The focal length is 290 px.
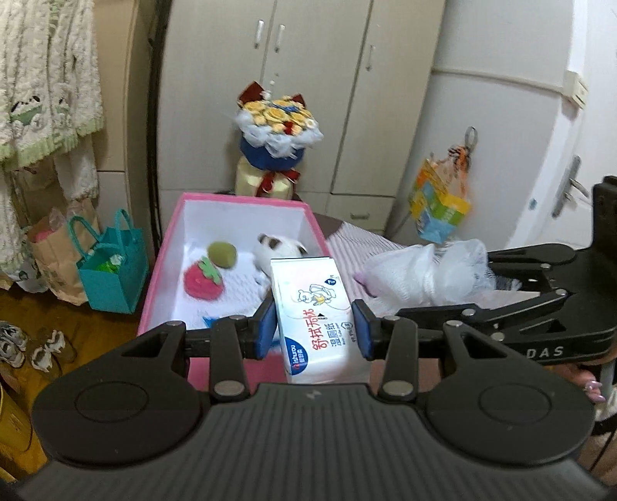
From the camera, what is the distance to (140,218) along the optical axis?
117.5 centimetres

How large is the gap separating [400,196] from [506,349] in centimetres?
134.5

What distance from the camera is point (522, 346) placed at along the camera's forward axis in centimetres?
10.6

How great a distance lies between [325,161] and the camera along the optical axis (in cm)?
113.6

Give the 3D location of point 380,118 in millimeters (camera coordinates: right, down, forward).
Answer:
(287, -492, 1093)

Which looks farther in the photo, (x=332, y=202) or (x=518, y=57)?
(x=332, y=202)

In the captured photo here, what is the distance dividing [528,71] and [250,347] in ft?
3.33

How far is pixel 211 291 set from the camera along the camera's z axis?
0.38 m

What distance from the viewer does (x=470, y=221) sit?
890 millimetres

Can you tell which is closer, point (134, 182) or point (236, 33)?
point (236, 33)

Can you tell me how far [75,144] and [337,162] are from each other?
1026 mm

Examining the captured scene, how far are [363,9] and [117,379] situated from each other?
1.19m

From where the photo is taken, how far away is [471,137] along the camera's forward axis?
2.896 ft

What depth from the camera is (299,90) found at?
943mm

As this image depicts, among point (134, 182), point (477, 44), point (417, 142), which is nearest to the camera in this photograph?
point (477, 44)

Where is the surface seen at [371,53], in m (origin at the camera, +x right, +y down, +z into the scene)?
(0.230, -0.704, 0.924)

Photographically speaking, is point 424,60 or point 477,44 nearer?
point 477,44

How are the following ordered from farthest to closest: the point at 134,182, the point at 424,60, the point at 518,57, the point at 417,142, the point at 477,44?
1. the point at 417,142
2. the point at 134,182
3. the point at 424,60
4. the point at 477,44
5. the point at 518,57

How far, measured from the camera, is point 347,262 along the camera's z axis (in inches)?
21.32

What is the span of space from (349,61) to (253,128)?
51.1 centimetres

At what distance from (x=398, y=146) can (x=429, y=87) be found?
33.6 cm

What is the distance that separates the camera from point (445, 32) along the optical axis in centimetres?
94.5

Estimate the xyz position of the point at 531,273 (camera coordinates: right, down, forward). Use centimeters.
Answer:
(16.1, 2.6, 16.4)
